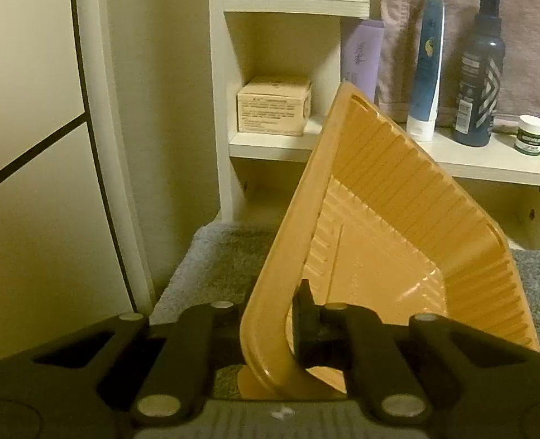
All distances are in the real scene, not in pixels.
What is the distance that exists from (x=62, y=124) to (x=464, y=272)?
0.427 metres

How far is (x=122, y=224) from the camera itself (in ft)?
1.750

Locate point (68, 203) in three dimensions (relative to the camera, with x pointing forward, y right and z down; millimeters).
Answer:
(428, -225, -15)

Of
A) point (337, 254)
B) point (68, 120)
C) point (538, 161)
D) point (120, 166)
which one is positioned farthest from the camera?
point (120, 166)

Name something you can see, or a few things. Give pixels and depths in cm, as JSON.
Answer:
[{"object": "white shelf", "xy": [516, 167], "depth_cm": 34.0}, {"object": "orange ribbed tray", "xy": [382, 234], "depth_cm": 34.6}, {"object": "dark spray bottle", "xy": [480, 77], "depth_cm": 33.3}, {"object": "blue tube", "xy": [427, 72], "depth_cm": 34.3}]

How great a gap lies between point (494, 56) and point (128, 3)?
0.391 metres

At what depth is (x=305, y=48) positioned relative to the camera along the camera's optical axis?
0.405 meters

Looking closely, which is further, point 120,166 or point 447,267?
point 120,166

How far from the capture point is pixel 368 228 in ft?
1.103

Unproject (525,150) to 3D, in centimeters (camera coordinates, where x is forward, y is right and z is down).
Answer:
(35.9, 25.8, -6.6)

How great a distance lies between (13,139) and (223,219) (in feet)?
0.747

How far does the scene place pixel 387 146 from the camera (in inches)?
12.99

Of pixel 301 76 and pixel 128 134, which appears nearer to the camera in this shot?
pixel 301 76

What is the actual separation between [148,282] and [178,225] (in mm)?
109

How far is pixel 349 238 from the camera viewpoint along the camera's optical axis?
310 mm

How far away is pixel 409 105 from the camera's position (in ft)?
1.224

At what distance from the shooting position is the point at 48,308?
15.91 inches

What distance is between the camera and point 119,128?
0.473m
